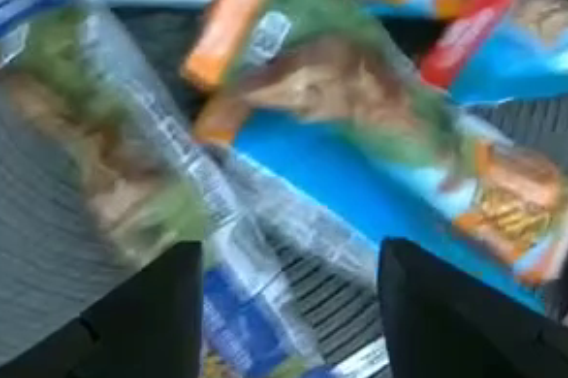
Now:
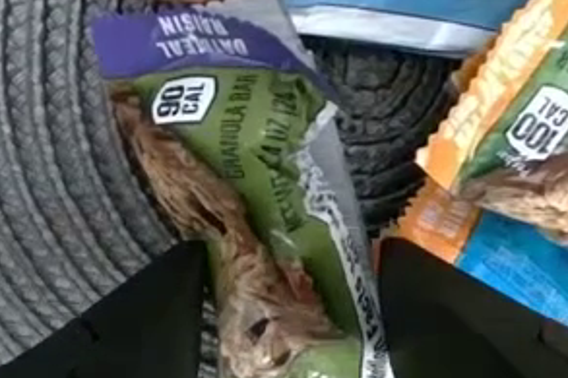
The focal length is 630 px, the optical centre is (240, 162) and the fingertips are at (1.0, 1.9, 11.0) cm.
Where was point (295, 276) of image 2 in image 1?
[129, 144]
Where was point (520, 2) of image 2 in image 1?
out of view
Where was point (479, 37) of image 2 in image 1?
out of view
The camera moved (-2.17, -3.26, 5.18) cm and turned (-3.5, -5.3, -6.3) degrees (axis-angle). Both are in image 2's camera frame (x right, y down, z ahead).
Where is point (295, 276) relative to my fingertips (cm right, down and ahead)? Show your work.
Same point in image 1: (129, 144)
Lens distortion: small
Without the rotation = (129, 144) rotated by (3.5, 5.3, 6.3) degrees = (193, 97)
Disparity in y = 97 − 276 = -179 px
Pixels from centre = 97 − 162 = -65 px
Depth = (focal length × move down − pixels from centre × move ahead) ÷ disparity = (630 × (-3.26) − (-65) × 5.18) ÷ (-179) = (-2053.8 − (-336.7)) ÷ (-179) = -1717.1 ÷ (-179) = 9.6 cm
Right of the camera = (x − centre x) × depth ÷ focal length = (295 − 240) × 9.6 ÷ 630 = 0.8 cm
Down from the camera = (y − centre y) × depth ÷ focal length = (276 − 162) × 9.6 ÷ 630 = 1.7 cm
From the fingertips = (right, down, depth) − fingertips = (0.8, 1.7, 9.6) − (1.0, 1.9, 11.0) = (-0.2, -0.2, -1.4) cm
Would the fingertips close on that exact spot? yes
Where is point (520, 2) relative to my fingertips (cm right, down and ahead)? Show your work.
Same point in image 1: out of view, so can't triangulate
Depth ≈ 9.7 cm
Right of the camera = (x − centre x) × depth ÷ focal length = (520 − 240) × 9.7 ÷ 630 = 4.3 cm
Down from the camera = (y − centre y) × depth ÷ focal length = (2 − 162) × 9.7 ÷ 630 = -2.5 cm
From the fingertips = (right, down, depth) − fingertips = (4.3, -2.5, 9.7) − (1.0, 1.9, 11.0) = (3.3, -4.4, -1.3) cm
Would the fingertips close on that exact spot? no
